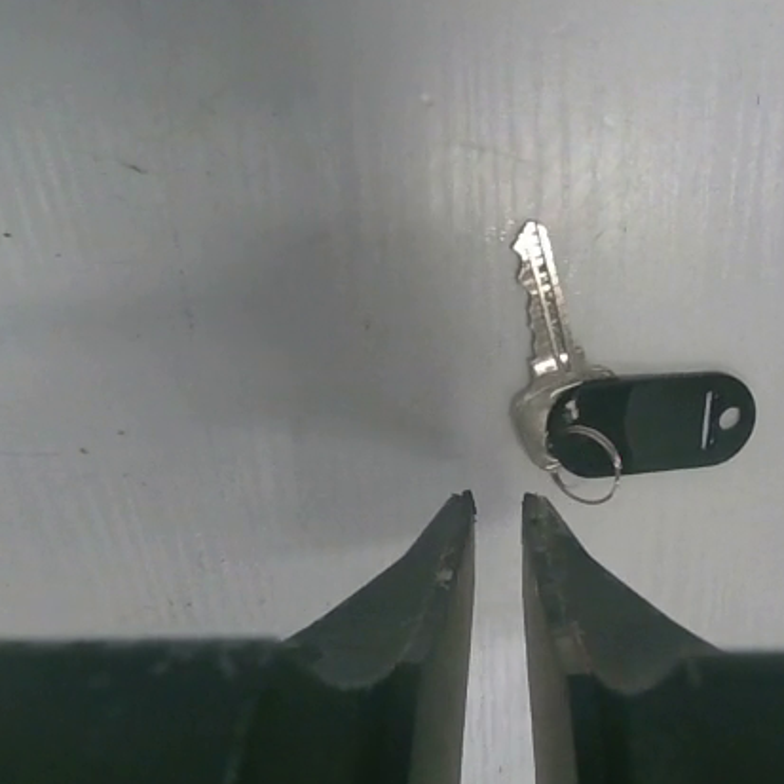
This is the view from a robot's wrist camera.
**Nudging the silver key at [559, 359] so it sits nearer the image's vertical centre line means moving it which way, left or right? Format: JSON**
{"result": "left"}

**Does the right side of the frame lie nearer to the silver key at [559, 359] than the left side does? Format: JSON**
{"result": "yes"}

